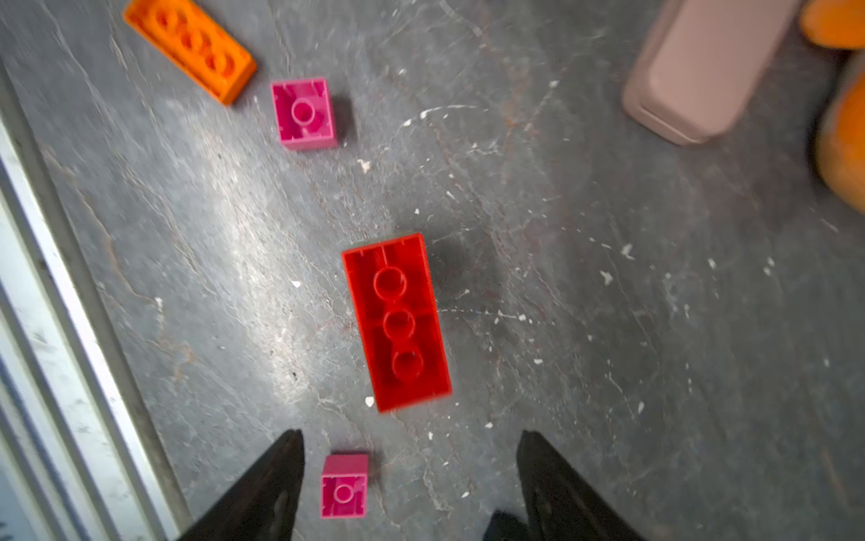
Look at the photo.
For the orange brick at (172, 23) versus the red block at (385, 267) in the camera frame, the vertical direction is up.
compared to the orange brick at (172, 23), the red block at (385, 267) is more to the right in this shot.
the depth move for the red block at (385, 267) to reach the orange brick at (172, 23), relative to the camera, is farther
